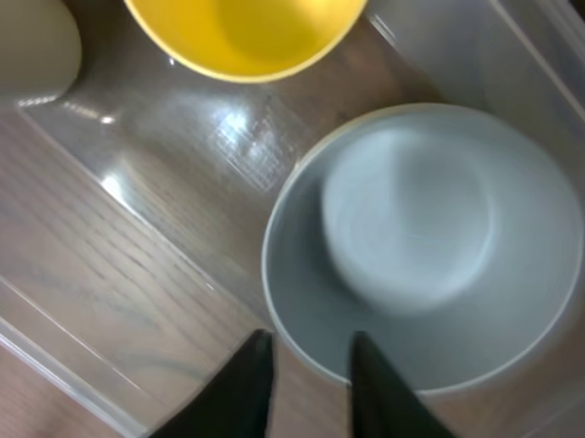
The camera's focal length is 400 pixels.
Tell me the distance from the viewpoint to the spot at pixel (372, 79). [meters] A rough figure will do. about 0.20 meters
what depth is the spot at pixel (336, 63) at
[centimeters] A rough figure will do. about 20 centimeters
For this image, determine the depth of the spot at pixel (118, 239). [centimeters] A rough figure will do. about 23 centimeters
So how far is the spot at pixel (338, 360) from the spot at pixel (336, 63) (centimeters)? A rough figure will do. about 14 centimeters
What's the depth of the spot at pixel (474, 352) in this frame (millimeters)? about 177 millimeters
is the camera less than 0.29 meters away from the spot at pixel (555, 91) yes
